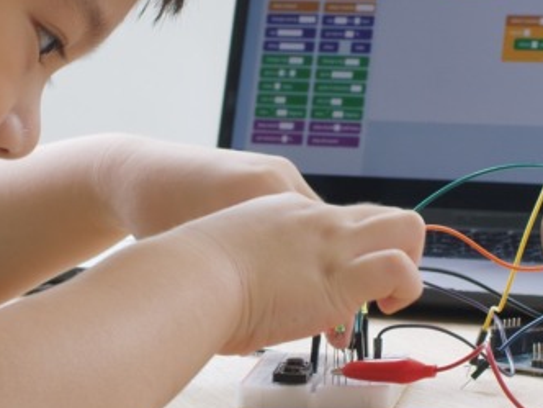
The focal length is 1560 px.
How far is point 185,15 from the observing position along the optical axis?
2.04 m

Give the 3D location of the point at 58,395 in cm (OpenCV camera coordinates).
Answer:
(-8, 7, 58)

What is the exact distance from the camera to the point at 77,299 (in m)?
0.62

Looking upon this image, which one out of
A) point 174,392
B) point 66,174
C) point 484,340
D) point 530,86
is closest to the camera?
point 174,392

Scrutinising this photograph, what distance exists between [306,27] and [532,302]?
0.44m

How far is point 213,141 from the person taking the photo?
2.02 metres

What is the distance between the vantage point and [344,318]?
73 cm

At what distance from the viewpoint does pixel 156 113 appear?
2025mm

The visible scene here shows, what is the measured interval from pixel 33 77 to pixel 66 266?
28cm

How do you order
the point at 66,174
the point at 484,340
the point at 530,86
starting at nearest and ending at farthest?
the point at 484,340 < the point at 66,174 < the point at 530,86

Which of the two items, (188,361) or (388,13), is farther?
(388,13)

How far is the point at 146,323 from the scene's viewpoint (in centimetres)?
63

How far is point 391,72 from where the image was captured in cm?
126

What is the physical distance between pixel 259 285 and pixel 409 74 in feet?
1.92

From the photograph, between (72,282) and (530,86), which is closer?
(72,282)

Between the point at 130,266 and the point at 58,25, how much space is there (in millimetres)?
139

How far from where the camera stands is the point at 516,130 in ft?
4.00

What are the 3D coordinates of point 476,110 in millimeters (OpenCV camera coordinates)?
(163, -74, 1230)

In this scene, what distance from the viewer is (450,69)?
1.24 metres

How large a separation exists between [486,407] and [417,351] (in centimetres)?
13

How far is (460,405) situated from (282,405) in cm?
8

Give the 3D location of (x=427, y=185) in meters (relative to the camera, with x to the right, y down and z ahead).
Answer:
(0.12, -0.01, 1.23)
